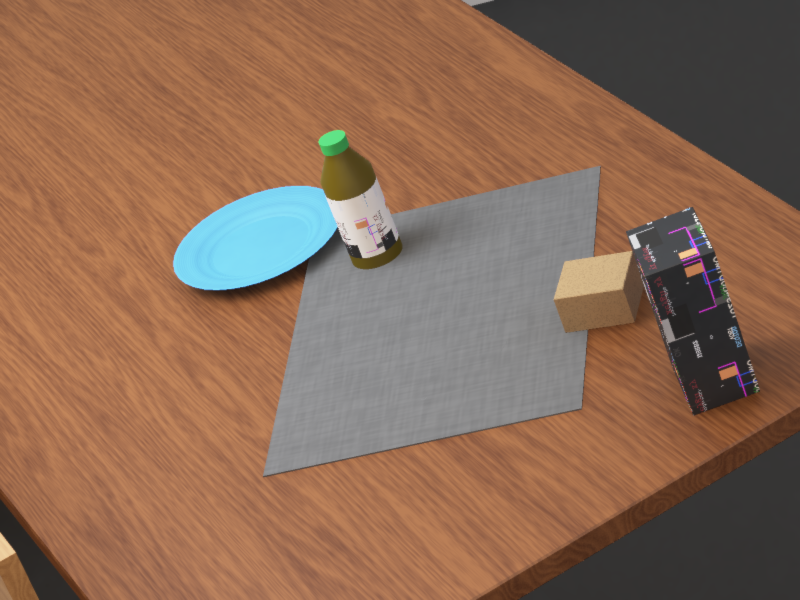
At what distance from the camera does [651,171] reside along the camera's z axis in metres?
3.419

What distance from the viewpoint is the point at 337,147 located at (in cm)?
337.3

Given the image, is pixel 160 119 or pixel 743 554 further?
pixel 743 554

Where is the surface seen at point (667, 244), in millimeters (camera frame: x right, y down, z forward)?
(251, -52, 2967)

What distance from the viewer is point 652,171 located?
11.215 ft

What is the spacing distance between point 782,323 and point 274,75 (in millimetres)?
1006

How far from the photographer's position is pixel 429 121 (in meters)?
3.674

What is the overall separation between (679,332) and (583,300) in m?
0.224

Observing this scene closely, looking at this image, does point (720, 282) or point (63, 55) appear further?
point (63, 55)

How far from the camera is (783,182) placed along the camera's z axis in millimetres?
5100

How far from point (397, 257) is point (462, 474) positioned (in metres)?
0.437

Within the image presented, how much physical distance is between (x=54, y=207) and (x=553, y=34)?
2.126 m

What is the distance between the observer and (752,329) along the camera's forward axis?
10.196ft

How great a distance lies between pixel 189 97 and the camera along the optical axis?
12.885 feet

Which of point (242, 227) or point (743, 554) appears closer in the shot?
point (242, 227)

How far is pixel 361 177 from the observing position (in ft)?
11.104

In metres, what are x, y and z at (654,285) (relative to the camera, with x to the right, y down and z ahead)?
(0.236, -0.013, 2.941)
